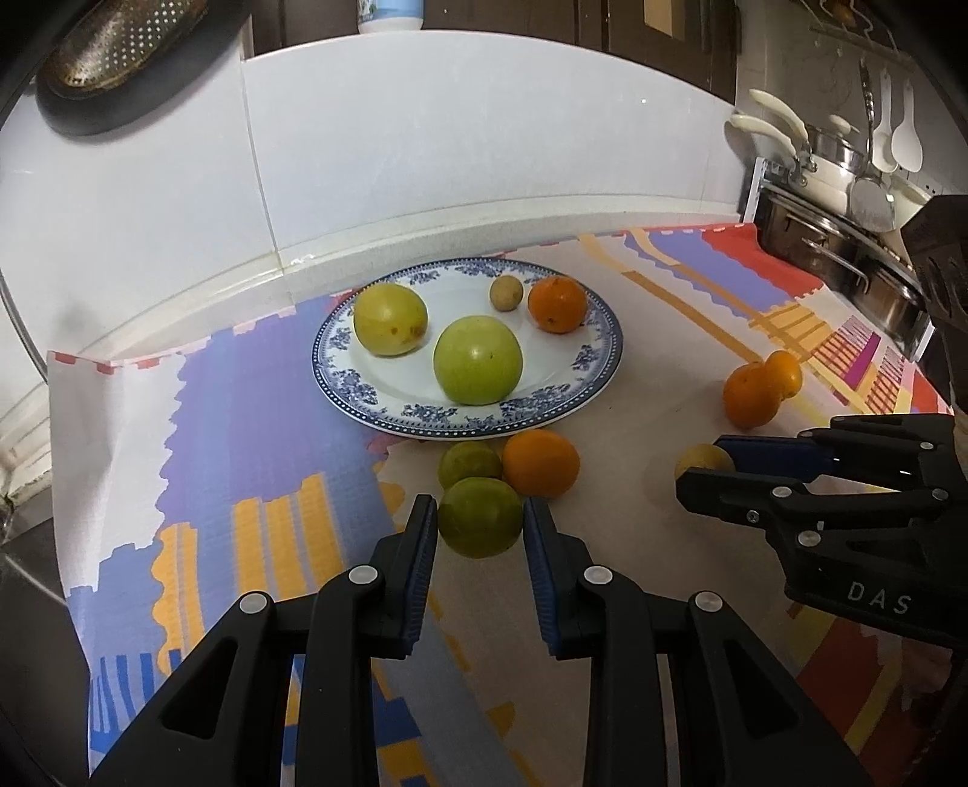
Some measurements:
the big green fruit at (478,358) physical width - 5 centimetres
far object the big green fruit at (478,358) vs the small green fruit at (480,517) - the big green fruit
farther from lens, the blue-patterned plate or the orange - the blue-patterned plate
